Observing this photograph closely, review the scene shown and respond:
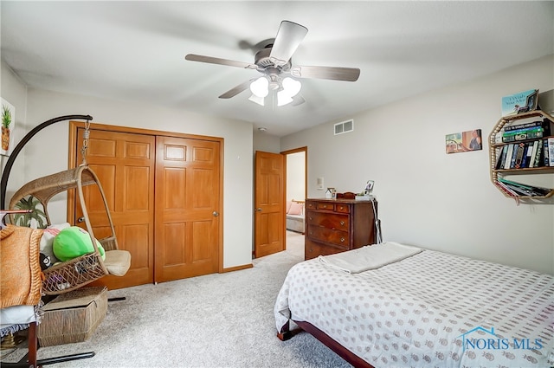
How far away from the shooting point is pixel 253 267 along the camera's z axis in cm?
383

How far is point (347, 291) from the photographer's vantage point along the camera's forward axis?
152 centimetres

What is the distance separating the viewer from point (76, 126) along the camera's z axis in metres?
2.75

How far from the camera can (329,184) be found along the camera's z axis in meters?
3.84

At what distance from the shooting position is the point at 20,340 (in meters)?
1.87

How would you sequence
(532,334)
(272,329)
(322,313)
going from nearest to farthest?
(532,334)
(322,313)
(272,329)

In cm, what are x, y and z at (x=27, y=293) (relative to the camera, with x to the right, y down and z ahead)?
(-135, 59, 125)

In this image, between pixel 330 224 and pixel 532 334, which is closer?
pixel 532 334

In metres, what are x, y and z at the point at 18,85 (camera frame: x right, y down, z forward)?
(-2.60, -0.99, 2.34)

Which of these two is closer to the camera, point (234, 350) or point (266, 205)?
point (234, 350)

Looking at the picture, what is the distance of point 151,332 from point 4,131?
87.4 inches

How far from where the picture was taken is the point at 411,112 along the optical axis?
280cm

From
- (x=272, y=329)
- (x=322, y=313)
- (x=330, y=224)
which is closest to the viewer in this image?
(x=322, y=313)

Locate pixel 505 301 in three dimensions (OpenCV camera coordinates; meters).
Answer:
(1.34, 0.69, 1.36)

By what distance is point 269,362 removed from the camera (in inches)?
66.2

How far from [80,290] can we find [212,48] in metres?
2.44

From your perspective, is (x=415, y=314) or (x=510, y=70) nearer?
(x=415, y=314)

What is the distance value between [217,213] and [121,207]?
4.11 feet

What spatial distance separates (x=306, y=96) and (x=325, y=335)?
7.86 feet

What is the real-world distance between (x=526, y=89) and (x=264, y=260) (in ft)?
12.9

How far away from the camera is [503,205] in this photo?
83.7 inches

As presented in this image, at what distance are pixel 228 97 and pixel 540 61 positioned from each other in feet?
8.79

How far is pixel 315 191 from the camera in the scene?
13.5 ft
